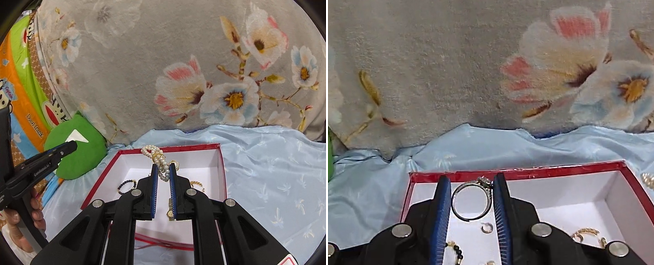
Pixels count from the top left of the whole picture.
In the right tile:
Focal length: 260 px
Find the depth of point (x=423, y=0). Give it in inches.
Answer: It's about 11.9 in away.
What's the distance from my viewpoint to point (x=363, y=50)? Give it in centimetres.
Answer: 33.6 cm from the camera.
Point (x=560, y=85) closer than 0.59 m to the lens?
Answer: yep
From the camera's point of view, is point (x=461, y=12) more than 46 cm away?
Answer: nope
